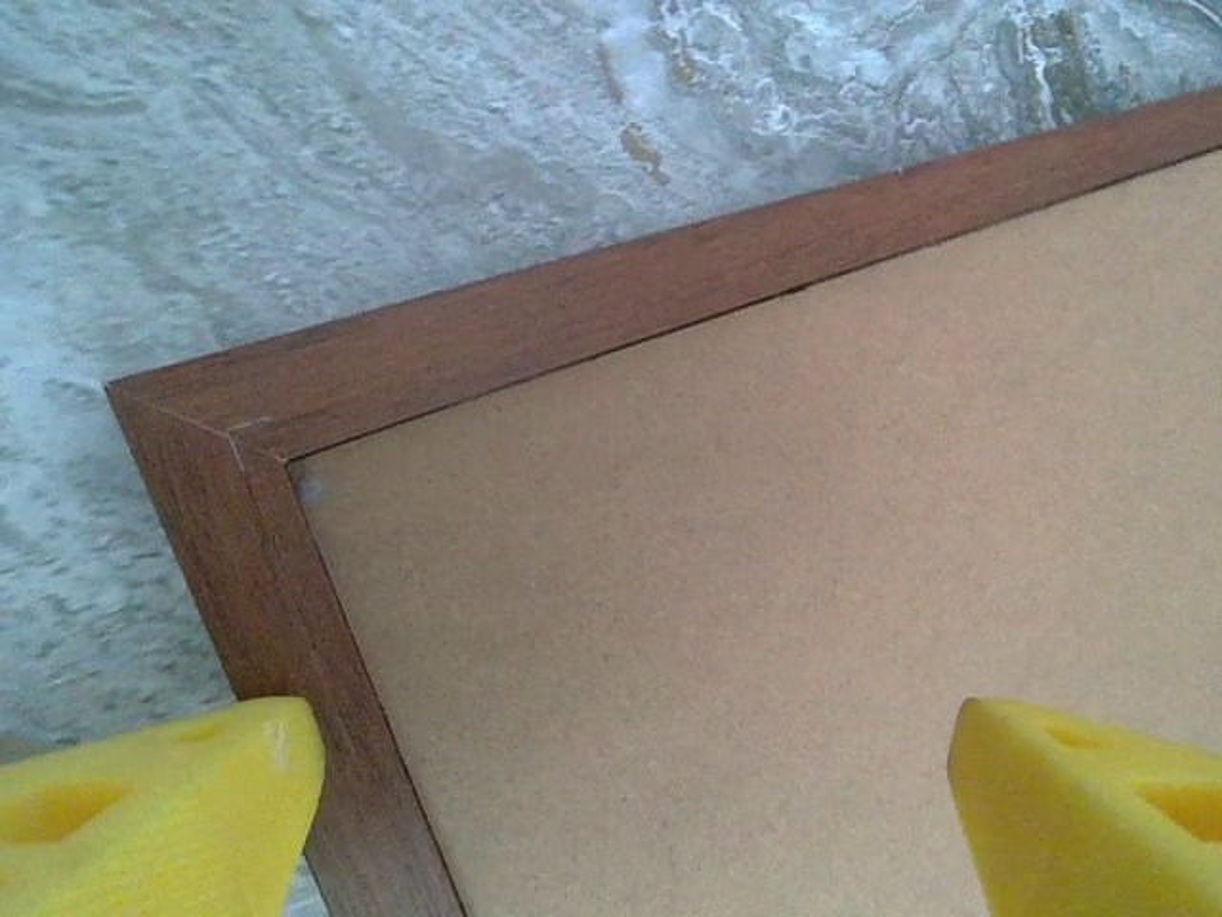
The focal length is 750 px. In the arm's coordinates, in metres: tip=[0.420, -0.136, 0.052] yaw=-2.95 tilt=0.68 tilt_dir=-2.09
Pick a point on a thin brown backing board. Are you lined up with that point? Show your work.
Thin brown backing board: at (680, 591)
Where the gripper would land if lowered vertically: (588, 715)
Error right in the image: about 0.015 m
Error up in the image: about 0.016 m
Image right, in the arm's axes = (cos(yaw), sin(yaw)) = (cos(-2.95), sin(-2.95)) = (-0.982, -0.190)
Image up, in the arm's axes = (-sin(yaw), cos(yaw)) = (0.190, -0.982)
Move = error right * image right + error up * image up = 0.015 * (-0.982, -0.190) + 0.016 * (0.190, -0.982) = (-0.012, -0.019) m
New position = tip + move = (0.420, -0.136) + (-0.012, -0.019) = (0.408, -0.155) m
Length of the move = sqrt((-0.012)^2 + (-0.019)^2) = 0.022 m
Lined up (within 0.02 m)? 0.022 >= 0.02, so no
